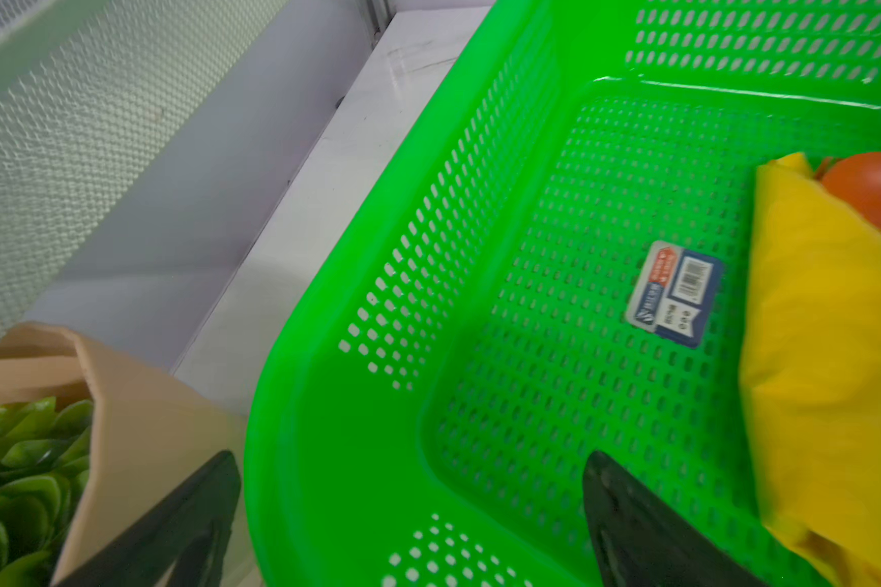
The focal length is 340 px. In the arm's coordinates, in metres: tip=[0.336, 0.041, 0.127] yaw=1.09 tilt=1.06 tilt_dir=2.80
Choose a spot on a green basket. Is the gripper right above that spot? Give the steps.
Green basket: pixel (461, 363)
Going straight down, the gripper lands at: (458, 493)
Offset right in the picture ≈ 0.007 m
Offset up in the picture ≈ 0.062 m
Picture right, in the arm's axes = (cos(yaw), sin(yaw)) = (cos(1.09), sin(1.09)) = (0.462, 0.887)
Picture up, in the arm's axes = (-sin(yaw), cos(yaw)) = (-0.887, 0.462)
Move = offset right * picture right + offset up * picture up = 0.007 * (0.462, 0.887) + 0.062 * (-0.887, 0.462) = (-0.052, 0.035) m
Target = tip + move = (0.336, 0.041) + (-0.052, 0.035) = (0.284, 0.076) m
Length of the move = sqrt((-0.052)^2 + 0.035^2) = 0.063 m
Lined up (within 0.02 m)? 0.063 >= 0.02, so no
